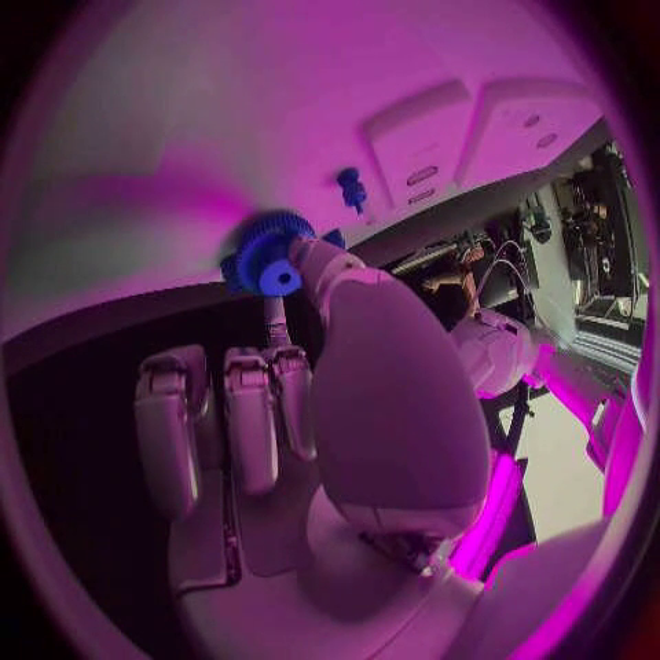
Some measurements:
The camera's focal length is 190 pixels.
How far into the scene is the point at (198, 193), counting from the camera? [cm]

6.3 cm

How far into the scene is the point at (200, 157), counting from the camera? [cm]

4.7 cm

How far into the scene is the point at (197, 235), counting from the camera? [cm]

9.0 cm

